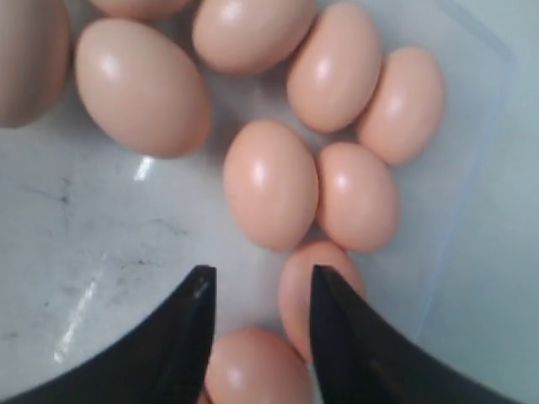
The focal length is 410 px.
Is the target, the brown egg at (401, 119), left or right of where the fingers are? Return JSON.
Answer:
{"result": "right"}
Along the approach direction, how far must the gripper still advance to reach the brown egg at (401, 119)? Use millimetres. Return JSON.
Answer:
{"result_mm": 90}
